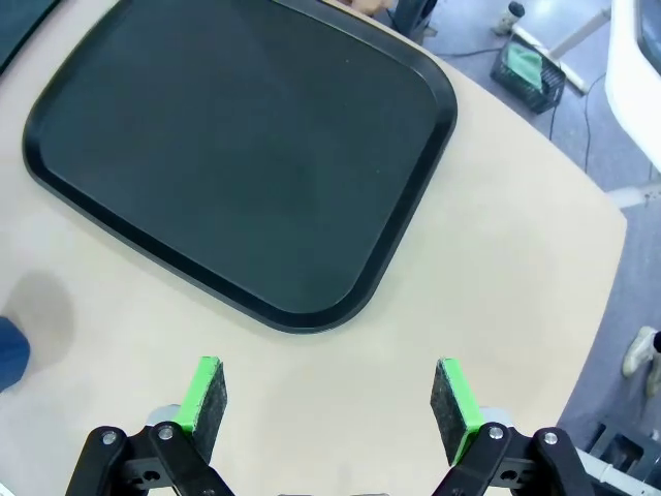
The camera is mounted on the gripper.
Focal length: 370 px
camera distance difference the surface at (507, 26) vs the surface at (50, 107) = 1.010 meters
the surface at (466, 355) observed depth = 0.298 meters
distance from camera to the surface at (223, 150) = 0.277 meters
distance camera to the surface at (285, 330) = 0.268 meters
d(the surface at (507, 26), the surface at (150, 406)) = 1.750 meters
depth of the surface at (150, 406) = 0.258 meters
the surface at (285, 330) / the surface at (616, 366) distance = 1.675 meters
